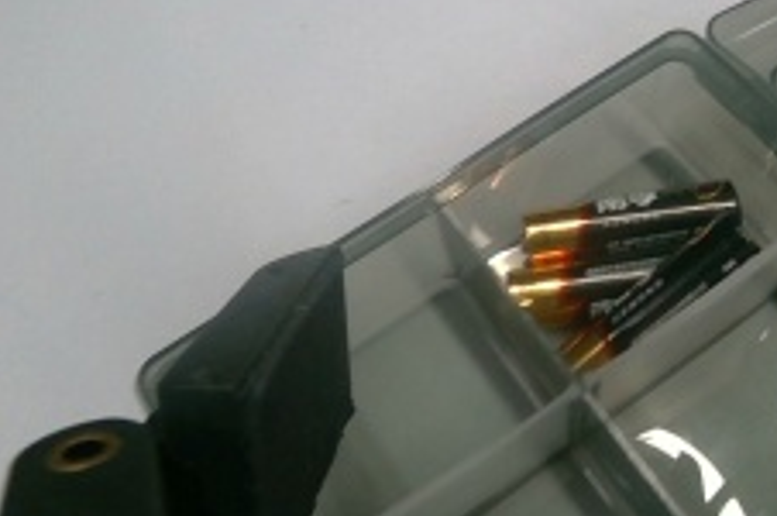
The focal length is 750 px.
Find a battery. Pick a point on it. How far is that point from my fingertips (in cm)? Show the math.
Where the fingertips would meet: pixel (563, 311), depth ≈ 11.2 cm
Battery: pixel (620, 225), depth ≈ 17.1 cm
Forward = object depth − fingertip depth = 17.1 − 11.2 = 5.9 cm
Right of the fingertips ≈ 1.8 cm
Down from the fingertips ≈ -1.6 cm
Straight-line distance = √(forward² + right² + down²) = √(5.9² + 1.8² + (-1.6)²) = 6.4 cm
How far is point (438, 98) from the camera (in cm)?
20.5
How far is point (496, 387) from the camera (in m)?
0.170
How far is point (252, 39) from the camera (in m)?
0.219
